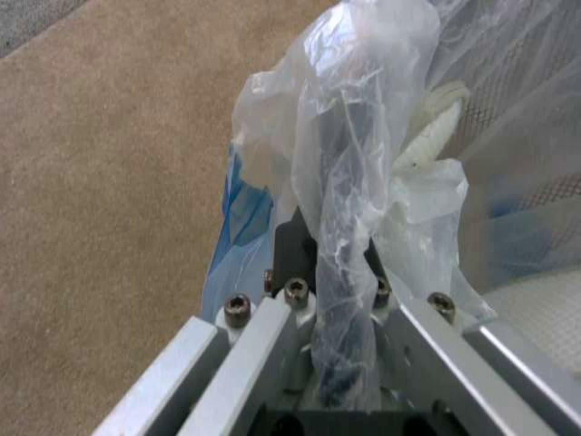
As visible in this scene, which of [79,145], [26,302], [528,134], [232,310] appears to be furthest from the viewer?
[79,145]

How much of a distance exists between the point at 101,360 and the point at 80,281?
81 mm

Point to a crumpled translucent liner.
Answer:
(338, 152)

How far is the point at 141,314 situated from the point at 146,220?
0.102 metres

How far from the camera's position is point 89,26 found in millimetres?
521

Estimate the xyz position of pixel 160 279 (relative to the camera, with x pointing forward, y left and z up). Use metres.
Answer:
(0.391, 0.174, -0.059)

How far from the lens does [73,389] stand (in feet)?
1.057

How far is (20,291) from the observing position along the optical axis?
341 mm

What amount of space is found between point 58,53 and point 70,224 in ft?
0.814

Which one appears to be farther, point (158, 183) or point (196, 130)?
point (196, 130)

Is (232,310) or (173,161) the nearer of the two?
(232,310)

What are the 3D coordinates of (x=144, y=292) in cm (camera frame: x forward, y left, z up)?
(38.1, 18.9, -7.0)

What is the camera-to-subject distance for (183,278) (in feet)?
1.311

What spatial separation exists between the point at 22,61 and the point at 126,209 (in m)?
0.260

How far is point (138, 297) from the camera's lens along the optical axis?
377 mm

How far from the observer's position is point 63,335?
0.339 metres

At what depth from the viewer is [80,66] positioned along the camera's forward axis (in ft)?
1.582

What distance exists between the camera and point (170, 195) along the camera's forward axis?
0.439m
